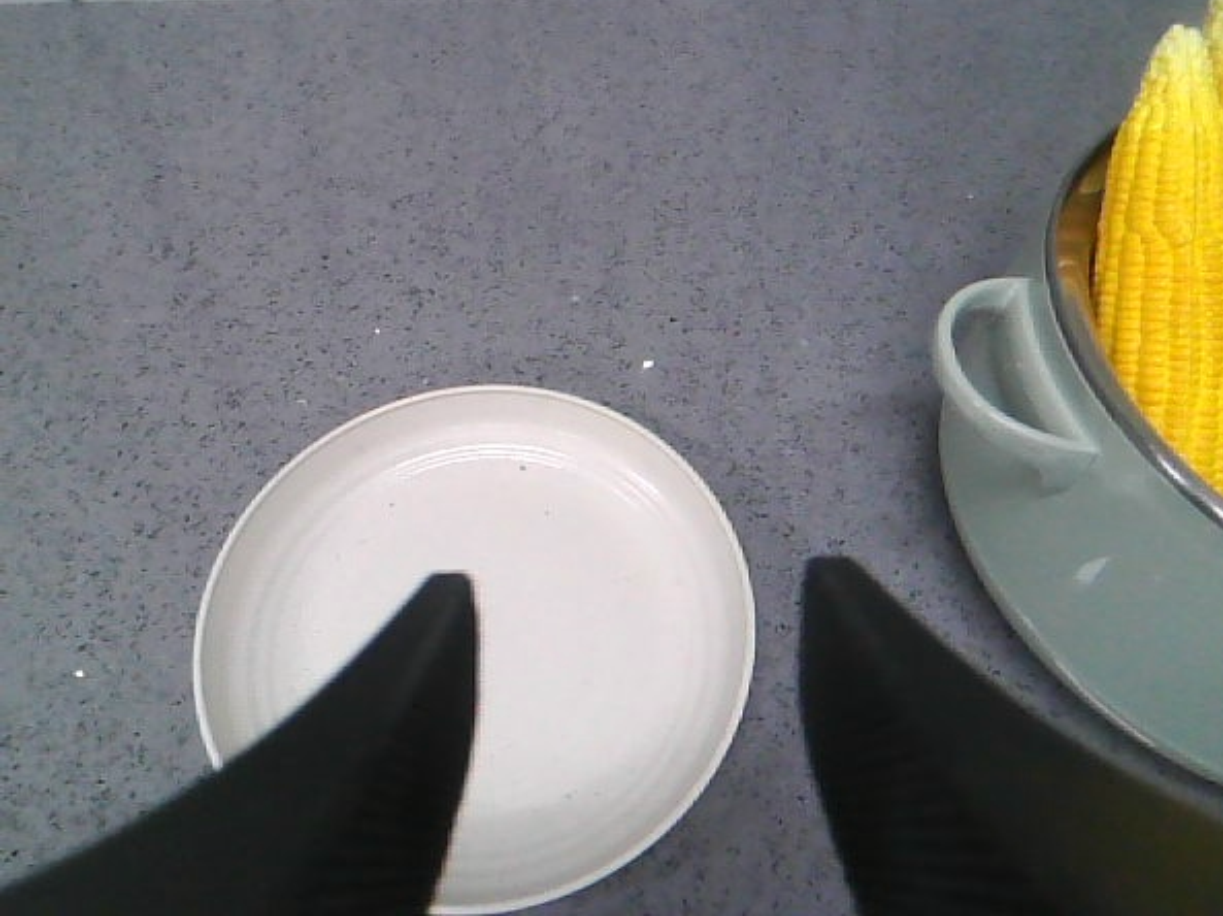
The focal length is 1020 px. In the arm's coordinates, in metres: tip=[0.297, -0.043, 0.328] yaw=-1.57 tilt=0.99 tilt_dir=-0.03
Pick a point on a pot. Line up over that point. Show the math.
Pot: at (1166, 597)
Where the gripper would land: below the image
Gap right in the image ≈ 0.168 m
Gap up in the image ≈ 0.077 m
Image right, in the arm's axes = (cos(yaw), sin(yaw)) = (cos(-1.57), sin(-1.57)) = (0.001, -1.000)
Image up, in the arm's axes = (-sin(yaw), cos(yaw)) = (1.000, 0.001)
Move = gap right × image right + gap up × image up = 0.168 × (0.001, -1.000) + 0.077 × (1.000, 0.001) = (0.077, -0.168) m
Goal = tip + move = (0.297, -0.043) + (0.077, -0.168) = (0.374, -0.211) m
Distance to move = √(0.077² + (-0.168)²) = 0.185 m
Lined up to begin with (within 0.02 m)? 0.185 ≥ 0.02, so no
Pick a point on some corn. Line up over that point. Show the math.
Corn: at (1170, 246)
Where the gripper would land: below the image
Gap right in the image ≈ 0.181 m
Gap up in the image ≈ 0.181 m
Image right, in the arm's axes = (cos(yaw), sin(yaw)) = (cos(-1.57), sin(-1.57)) = (0.001, -1.000)
Image up, in the arm's axes = (-sin(yaw), cos(yaw)) = (1.000, 0.001)
Move = gap right × image right + gap up × image up = 0.181 × (0.001, -1.000) + 0.181 × (1.000, 0.001) = (0.181, -0.181) m
Goal = tip + move = (0.297, -0.043) + (0.181, -0.181) = (0.478, -0.224) m
Distance to move = √(0.181² + (-0.181)²) = 0.256 m
Lined up to begin with (within 0.02 m)? 0.256 ≥ 0.02, so no
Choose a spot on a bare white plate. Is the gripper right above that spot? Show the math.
Bare white plate: at (599, 545)
Where the gripper would land: below the image
Gap right in the image ≈ 0.003 m
Gap up in the image ≈ 0.132 m
Image right, in the arm's axes = (cos(yaw), sin(yaw)) = (cos(-1.57), sin(-1.57)) = (0.001, -1.000)
Image up, in the arm's axes = (-sin(yaw), cos(yaw)) = (1.000, 0.001)
Move = gap right × image right + gap up × image up = 0.003 × (0.001, -1.000) + 0.132 × (1.000, 0.001) = (0.132, -0.003) m
Goal = tip + move = (0.297, -0.043) + (0.132, -0.003) = (0.429, -0.046) m
Distance to move = √(0.132² + (-0.003)²) = 0.132 m
Lined up (within 0.02 m)? 0.132 ≥ 0.02, so no
